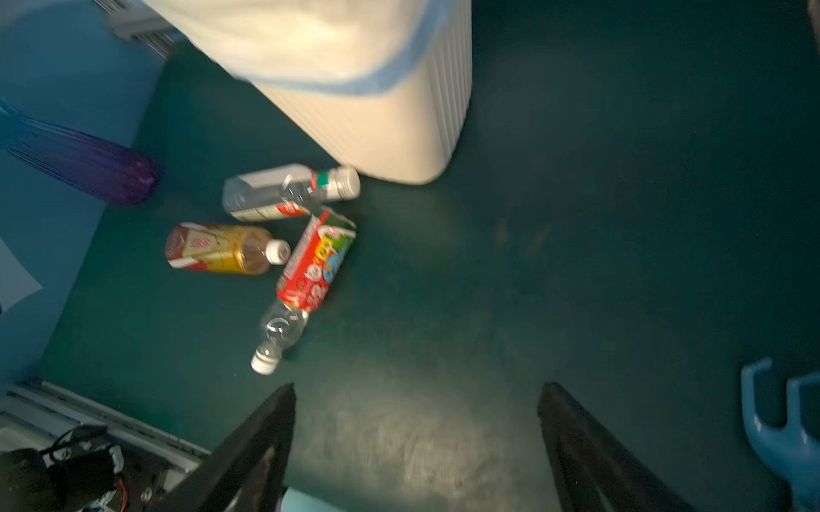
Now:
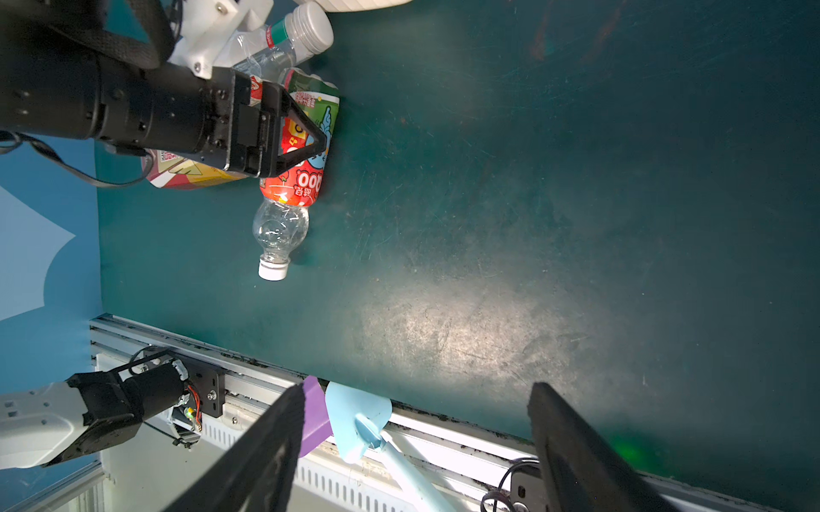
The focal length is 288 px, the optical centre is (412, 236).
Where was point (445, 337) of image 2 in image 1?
[411, 450]
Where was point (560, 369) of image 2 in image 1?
[504, 491]
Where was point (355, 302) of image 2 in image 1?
[334, 404]
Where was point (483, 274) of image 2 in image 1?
[449, 394]
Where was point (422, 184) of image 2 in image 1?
[409, 310]
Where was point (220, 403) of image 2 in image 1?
[152, 507]
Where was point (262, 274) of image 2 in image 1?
[254, 366]
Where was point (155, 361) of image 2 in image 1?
[85, 445]
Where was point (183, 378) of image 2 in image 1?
[117, 470]
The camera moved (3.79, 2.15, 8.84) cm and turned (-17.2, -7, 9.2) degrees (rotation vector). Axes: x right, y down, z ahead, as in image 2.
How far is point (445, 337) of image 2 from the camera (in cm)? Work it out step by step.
Same point in image 1: (411, 450)
Lens distortion: small, but non-square pixels can throw off triangulation
Depth by eye ≈ 29.2 cm
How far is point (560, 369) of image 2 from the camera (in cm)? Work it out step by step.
Same point in image 1: (504, 491)
Lens distortion: small, but non-square pixels can throw off triangulation
Depth by eye ≈ 25.2 cm
